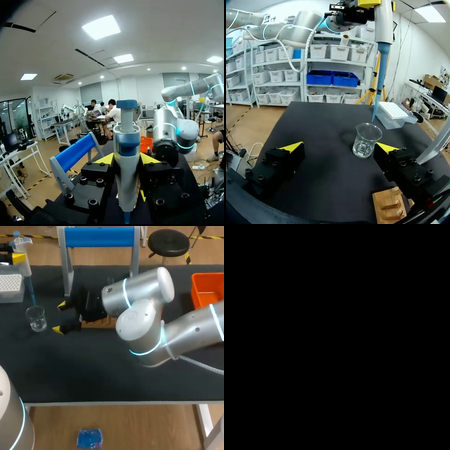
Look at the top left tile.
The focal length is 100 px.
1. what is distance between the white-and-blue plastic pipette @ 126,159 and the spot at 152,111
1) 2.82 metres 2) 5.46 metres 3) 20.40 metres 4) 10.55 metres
1
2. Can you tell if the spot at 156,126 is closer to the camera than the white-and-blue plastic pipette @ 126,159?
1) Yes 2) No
2
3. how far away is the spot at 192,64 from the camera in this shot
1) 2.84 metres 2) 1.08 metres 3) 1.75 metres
1
